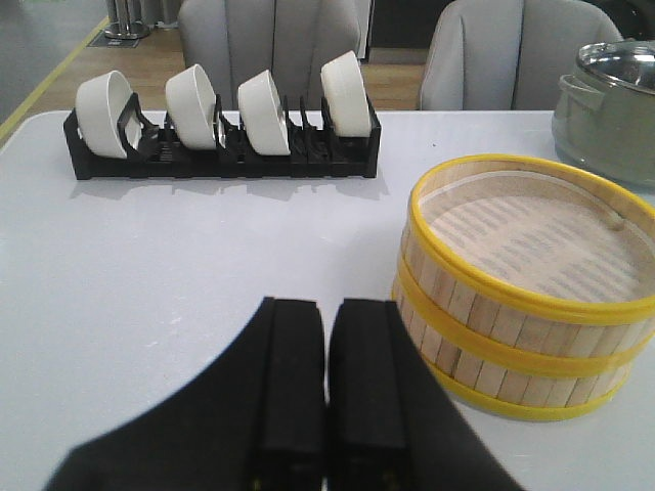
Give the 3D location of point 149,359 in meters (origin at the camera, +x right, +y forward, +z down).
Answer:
(-0.155, 0.438, 0.119)

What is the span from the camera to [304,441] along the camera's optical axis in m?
0.072

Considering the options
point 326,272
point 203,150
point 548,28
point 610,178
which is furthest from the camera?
point 548,28

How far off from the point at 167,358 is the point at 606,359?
0.352 meters

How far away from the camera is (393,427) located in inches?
2.95

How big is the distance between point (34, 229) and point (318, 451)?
1.988 feet

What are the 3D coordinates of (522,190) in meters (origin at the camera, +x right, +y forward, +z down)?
(0.195, 0.506, -0.032)

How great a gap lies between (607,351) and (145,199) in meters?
0.525

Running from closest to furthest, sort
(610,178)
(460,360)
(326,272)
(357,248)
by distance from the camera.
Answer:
1. (460,360)
2. (326,272)
3. (357,248)
4. (610,178)

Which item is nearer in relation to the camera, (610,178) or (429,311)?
(429,311)

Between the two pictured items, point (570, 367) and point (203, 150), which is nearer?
point (570, 367)

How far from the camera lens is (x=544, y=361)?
1.218ft

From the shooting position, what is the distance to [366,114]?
0.665 metres

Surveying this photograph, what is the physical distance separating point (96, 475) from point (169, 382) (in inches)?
15.35

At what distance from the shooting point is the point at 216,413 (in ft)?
0.241

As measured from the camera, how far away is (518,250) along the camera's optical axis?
0.440 metres

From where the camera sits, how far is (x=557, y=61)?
3.470 ft

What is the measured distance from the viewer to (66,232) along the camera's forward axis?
0.575 m

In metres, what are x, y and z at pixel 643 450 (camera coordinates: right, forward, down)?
(0.247, 0.396, 0.179)

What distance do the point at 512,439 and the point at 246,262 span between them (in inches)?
12.10

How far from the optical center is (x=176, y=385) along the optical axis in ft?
1.376

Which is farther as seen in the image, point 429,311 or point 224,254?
point 224,254

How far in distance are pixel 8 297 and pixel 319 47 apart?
1116mm
